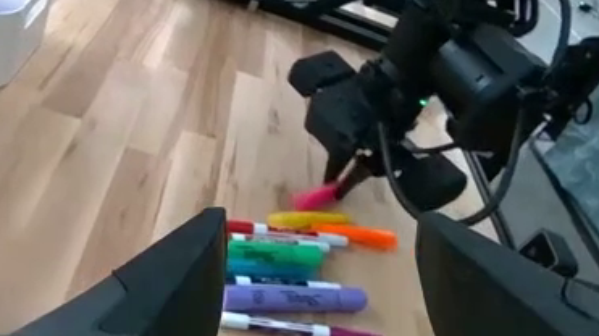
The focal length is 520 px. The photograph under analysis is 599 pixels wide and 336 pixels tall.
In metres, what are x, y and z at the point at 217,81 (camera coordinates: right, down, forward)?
(-0.096, -0.100, 0.600)

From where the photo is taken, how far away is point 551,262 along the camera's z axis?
20.02 inches

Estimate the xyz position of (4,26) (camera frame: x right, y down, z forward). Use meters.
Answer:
(-0.237, -0.113, 0.406)

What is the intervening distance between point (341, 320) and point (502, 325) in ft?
1.157

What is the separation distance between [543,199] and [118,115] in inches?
100.89

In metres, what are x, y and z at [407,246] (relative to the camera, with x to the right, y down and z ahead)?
(0.105, 0.076, 0.516)

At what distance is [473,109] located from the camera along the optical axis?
365mm

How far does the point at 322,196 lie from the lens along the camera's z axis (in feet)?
1.652

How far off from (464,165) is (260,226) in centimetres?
34.5

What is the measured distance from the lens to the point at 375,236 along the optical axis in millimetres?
491

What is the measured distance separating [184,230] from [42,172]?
1.186 ft

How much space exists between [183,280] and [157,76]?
0.521 m

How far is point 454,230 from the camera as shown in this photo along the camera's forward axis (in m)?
0.096

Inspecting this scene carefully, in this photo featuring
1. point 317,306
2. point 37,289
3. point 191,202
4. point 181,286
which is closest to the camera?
point 181,286

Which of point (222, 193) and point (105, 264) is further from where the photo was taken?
point (222, 193)

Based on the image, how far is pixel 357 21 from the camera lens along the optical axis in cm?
86.2

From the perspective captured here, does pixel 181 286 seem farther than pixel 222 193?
No

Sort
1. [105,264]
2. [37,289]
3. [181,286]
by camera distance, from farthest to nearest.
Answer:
[105,264] > [37,289] > [181,286]

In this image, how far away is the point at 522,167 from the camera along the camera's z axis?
2.847m

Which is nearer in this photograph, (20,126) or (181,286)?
(181,286)

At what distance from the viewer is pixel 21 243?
35.4cm

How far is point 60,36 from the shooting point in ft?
1.794

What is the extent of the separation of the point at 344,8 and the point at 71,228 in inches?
25.35
